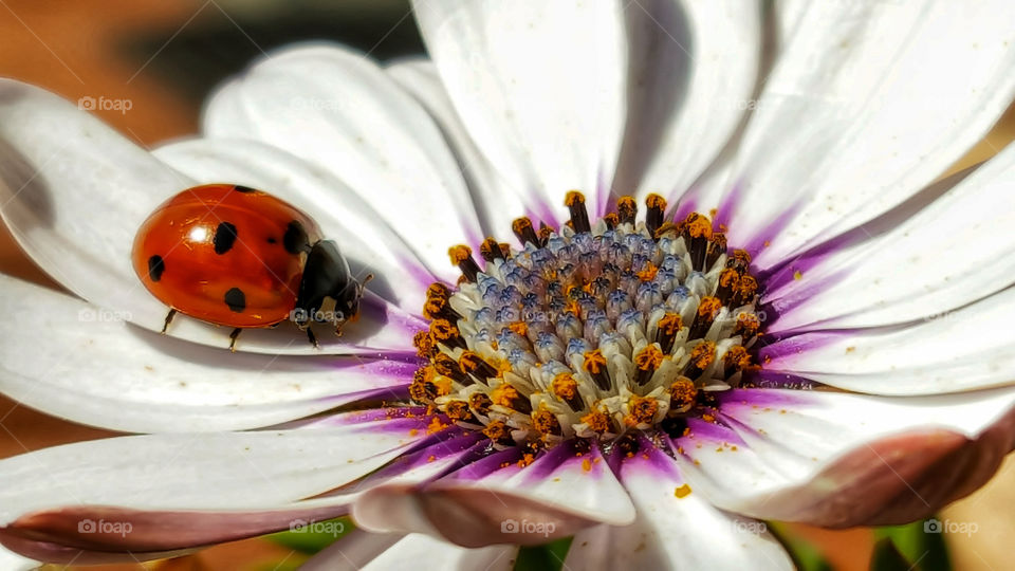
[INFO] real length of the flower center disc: 1.2 centimetres
